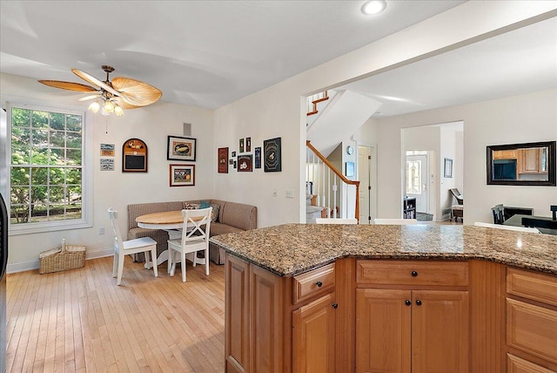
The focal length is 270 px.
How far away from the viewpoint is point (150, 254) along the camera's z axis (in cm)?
412

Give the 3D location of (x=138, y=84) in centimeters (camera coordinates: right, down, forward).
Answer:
(-153, -112, 294)

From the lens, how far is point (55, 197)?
13.5 ft

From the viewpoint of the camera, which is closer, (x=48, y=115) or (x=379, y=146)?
(x=48, y=115)

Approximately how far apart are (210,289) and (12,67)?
383cm

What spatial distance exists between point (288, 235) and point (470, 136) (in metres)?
4.89

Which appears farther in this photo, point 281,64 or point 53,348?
point 281,64

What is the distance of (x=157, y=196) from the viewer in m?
5.02

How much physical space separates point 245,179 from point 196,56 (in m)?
2.20

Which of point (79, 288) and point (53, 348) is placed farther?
point (79, 288)

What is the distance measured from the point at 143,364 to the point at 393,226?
2199mm

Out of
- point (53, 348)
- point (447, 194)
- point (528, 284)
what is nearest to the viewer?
point (528, 284)

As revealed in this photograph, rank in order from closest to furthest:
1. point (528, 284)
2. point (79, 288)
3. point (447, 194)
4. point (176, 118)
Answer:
1. point (528, 284)
2. point (79, 288)
3. point (176, 118)
4. point (447, 194)

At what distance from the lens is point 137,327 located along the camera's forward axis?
2412 mm

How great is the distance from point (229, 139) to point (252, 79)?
5.21ft

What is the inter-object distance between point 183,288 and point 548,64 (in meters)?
5.19

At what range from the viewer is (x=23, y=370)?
186 centimetres

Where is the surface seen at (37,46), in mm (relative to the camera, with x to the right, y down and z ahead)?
(-2566, -1489, 2857)

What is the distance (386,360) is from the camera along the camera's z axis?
154 centimetres

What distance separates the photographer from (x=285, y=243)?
1.70 m

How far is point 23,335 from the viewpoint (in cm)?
226

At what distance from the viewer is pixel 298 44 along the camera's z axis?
9.23 ft

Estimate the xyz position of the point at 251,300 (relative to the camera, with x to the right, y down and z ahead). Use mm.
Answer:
(-147, 630, 1487)
